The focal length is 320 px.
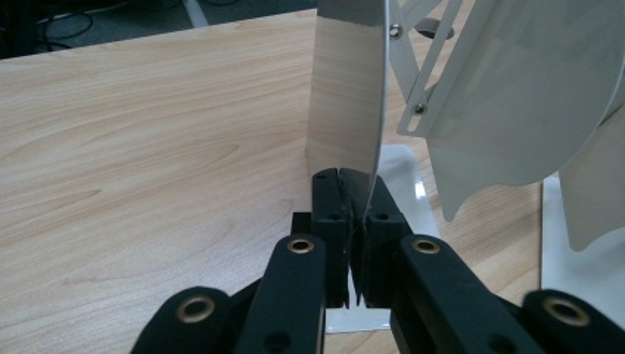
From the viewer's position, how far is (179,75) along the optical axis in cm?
28.9

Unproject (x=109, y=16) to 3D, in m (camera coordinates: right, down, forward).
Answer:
(-0.921, -0.727, 1.437)

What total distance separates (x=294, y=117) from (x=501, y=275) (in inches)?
7.51

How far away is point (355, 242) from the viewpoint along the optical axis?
8.9cm

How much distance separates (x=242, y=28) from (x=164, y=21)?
1.378 metres

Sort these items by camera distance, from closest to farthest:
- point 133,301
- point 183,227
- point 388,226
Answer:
point 388,226 < point 133,301 < point 183,227

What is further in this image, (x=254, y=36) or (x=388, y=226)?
(x=254, y=36)

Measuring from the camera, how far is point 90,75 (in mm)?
280

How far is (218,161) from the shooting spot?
0.237m

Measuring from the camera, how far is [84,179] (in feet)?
0.716

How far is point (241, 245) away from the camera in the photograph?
20.1 cm

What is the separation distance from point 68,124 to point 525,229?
34.9 centimetres

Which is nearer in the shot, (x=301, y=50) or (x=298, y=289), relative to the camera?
(x=298, y=289)

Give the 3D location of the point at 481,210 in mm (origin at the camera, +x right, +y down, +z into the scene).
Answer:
(123, 24, 233)

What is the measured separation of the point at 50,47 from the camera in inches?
50.10

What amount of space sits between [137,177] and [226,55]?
0.156 m

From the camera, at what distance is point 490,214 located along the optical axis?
0.231 m

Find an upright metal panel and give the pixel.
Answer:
[347,89]
